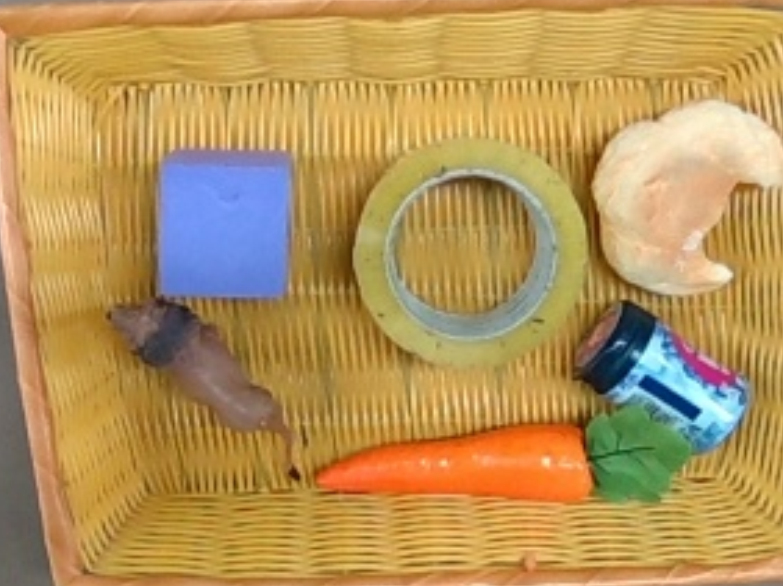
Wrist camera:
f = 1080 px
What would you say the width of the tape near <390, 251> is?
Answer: 110 mm
